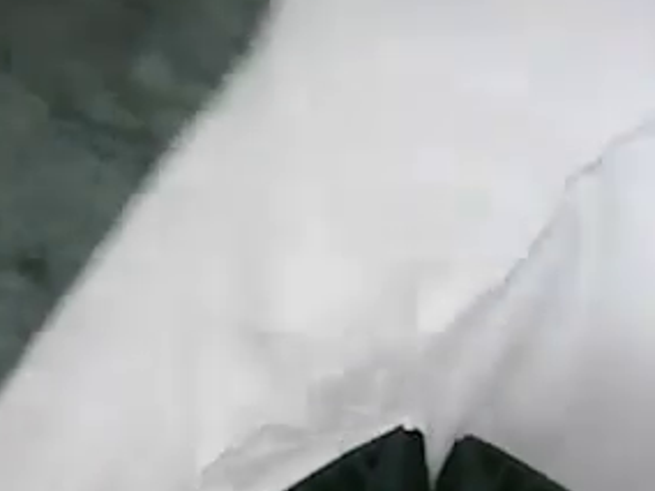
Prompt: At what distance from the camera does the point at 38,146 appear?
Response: Approximately 187 mm.

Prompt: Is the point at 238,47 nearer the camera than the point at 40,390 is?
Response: Yes

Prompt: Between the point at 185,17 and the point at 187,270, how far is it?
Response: About 43 mm apart.

